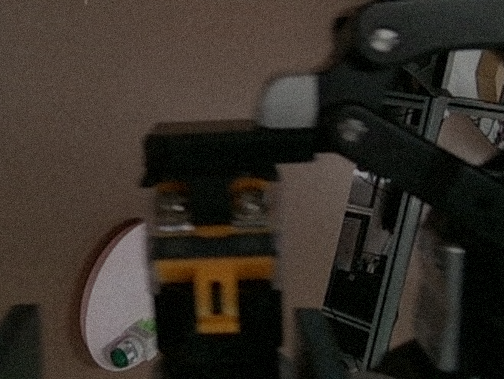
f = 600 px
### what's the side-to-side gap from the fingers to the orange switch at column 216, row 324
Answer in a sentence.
The left/right gap between the gripper fingers and the orange switch at column 216, row 324 measures 1.4cm to the right.

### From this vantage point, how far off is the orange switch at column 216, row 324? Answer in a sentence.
The orange switch at column 216, row 324 sits 14.2cm from the camera.

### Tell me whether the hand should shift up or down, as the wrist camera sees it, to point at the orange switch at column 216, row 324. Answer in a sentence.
In image space, the end effector points at the orange switch at column 216, row 324 after moving up.

